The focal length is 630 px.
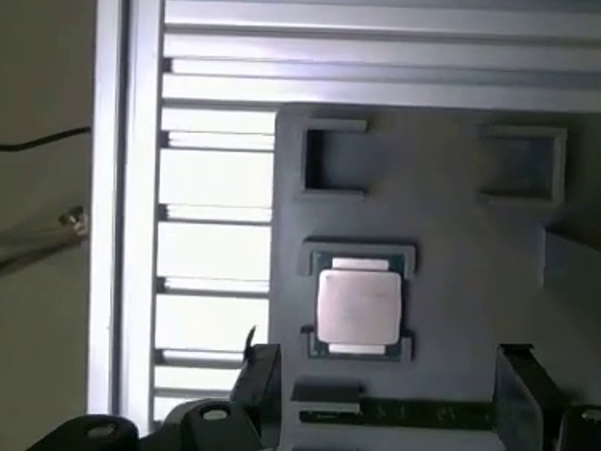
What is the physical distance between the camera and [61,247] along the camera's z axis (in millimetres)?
1226

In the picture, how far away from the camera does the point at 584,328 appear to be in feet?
1.087

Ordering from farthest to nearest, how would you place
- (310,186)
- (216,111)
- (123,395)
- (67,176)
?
(67,176) → (123,395) → (216,111) → (310,186)

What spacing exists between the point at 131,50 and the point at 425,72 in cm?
16.0

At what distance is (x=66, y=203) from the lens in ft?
3.993

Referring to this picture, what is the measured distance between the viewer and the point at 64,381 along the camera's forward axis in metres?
1.253

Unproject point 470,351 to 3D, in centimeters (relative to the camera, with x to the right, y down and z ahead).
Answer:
(9.1, 6.6, 33.7)

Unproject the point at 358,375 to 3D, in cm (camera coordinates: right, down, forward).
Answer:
(3.1, 7.9, 34.3)

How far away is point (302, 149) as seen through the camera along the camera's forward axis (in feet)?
0.968

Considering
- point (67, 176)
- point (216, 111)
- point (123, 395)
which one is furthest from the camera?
point (67, 176)

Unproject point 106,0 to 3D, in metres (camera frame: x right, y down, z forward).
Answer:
(-0.104, -0.120, 0.335)

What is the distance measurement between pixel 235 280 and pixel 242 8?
0.480ft

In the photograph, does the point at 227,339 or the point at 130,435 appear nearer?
the point at 130,435

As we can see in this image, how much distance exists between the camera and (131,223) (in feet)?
1.150

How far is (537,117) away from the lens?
12.68 inches

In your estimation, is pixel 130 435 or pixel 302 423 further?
pixel 302 423

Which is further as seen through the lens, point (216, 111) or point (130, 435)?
point (216, 111)

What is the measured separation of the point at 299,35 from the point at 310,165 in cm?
7.3

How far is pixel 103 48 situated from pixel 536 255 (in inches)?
10.07

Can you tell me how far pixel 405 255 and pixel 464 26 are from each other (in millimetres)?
125

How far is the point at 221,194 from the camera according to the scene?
0.345 m

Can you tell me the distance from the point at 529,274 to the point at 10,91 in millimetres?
1139

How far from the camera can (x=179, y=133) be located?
1.129 ft
